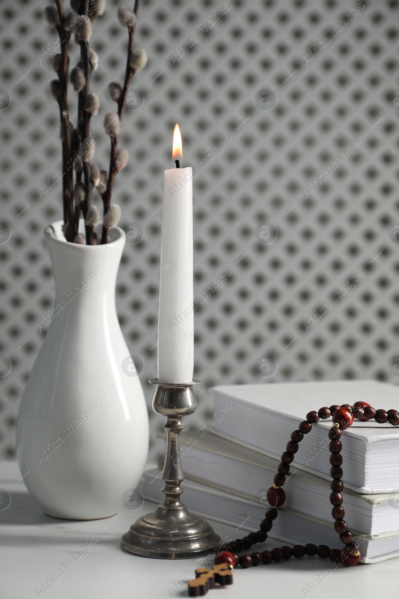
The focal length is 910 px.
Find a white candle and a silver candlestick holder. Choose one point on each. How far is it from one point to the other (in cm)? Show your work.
White candle: at (176, 275), depth ≈ 53.0 cm
Silver candlestick holder: at (171, 513), depth ≈ 54.3 cm
Gap in the image plane ≈ 14.2 cm
Depth gap = 54.3 - 53.0 = 1.3 cm
Straight-line distance = √(gap in the image plane² + depth gap²) = √(14.2² + 1.3²) = 14.3 cm
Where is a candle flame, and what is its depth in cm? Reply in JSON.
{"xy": [177, 144], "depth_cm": 54.9}
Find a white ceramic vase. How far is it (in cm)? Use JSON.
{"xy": [81, 391], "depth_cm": 58.6}
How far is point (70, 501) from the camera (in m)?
0.591
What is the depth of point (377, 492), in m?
0.532
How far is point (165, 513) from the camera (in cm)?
54.4
